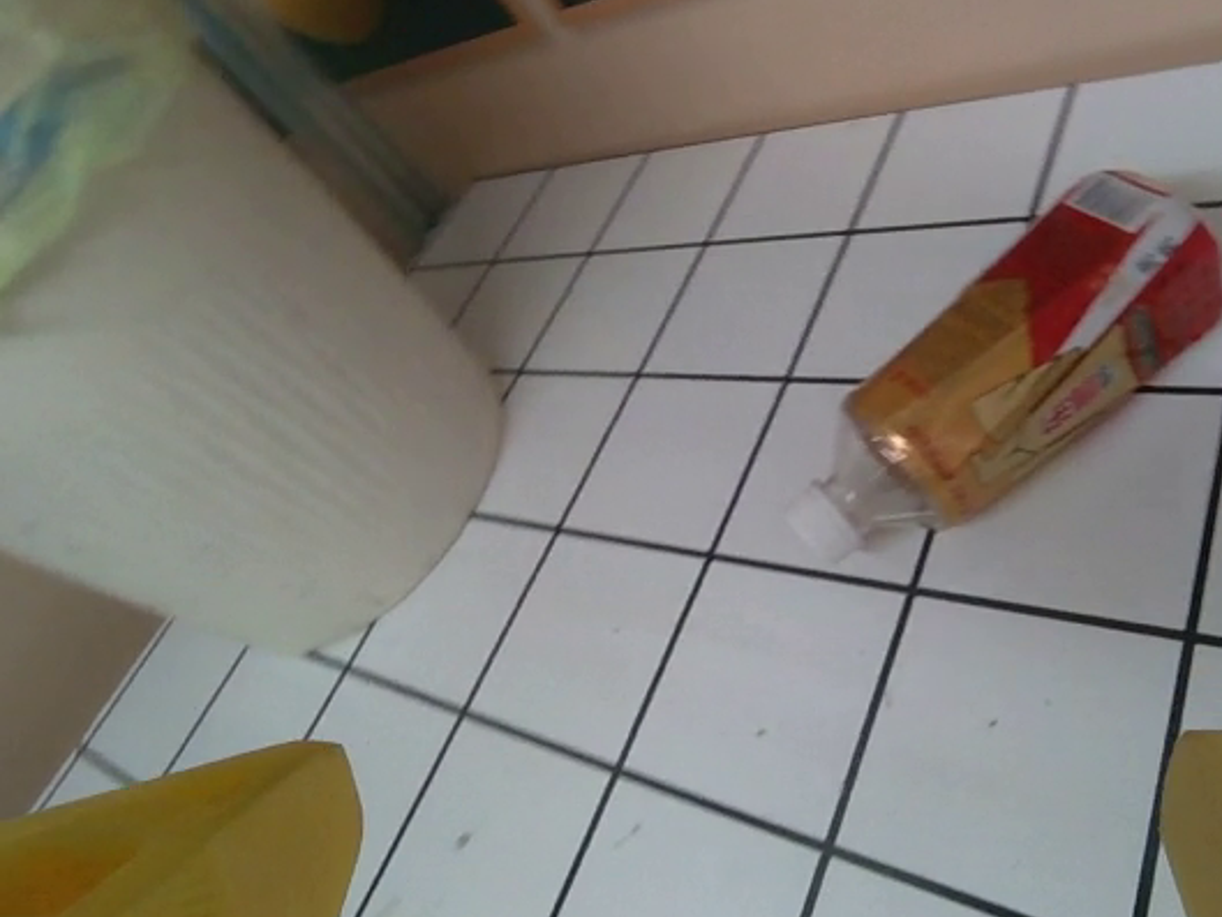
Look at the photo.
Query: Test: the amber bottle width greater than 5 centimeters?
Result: yes
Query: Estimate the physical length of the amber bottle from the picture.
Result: about 17.9 centimeters
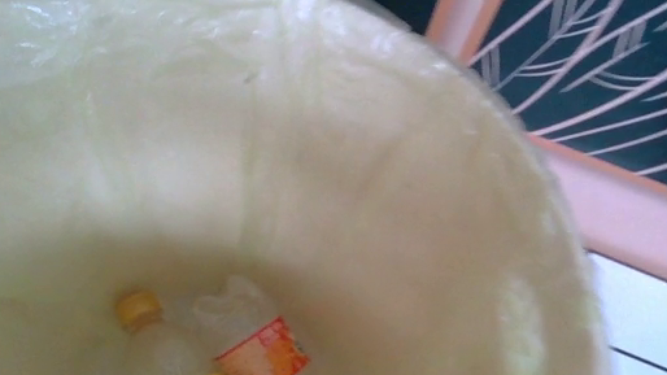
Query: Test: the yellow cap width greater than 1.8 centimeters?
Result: yes
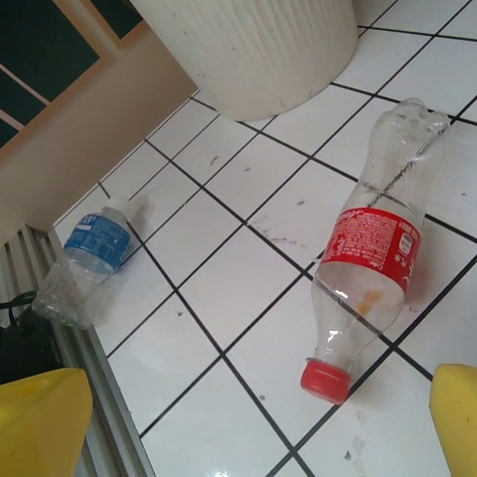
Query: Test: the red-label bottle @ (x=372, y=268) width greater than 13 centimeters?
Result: no
